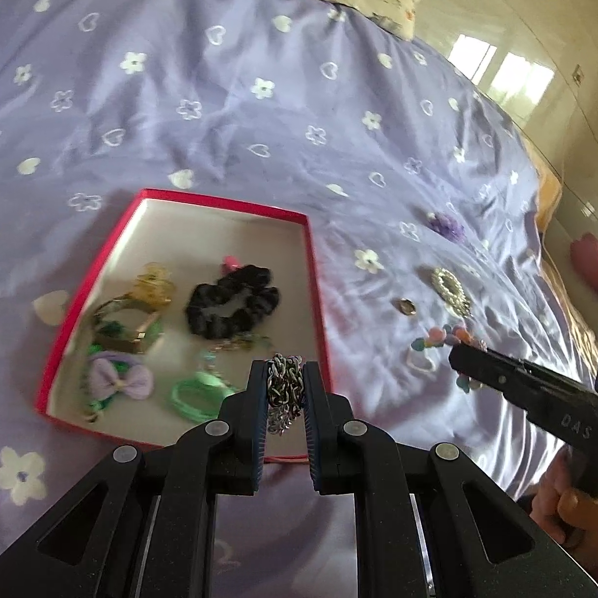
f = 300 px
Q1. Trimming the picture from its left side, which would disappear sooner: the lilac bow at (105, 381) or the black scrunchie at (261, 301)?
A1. the lilac bow

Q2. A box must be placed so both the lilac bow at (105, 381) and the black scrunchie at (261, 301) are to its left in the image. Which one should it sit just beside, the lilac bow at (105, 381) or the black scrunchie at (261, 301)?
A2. the black scrunchie

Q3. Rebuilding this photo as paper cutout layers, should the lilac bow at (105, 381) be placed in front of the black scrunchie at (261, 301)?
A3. yes

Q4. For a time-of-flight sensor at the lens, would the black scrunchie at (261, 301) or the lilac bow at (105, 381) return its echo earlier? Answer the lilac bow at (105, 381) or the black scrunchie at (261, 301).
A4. the lilac bow

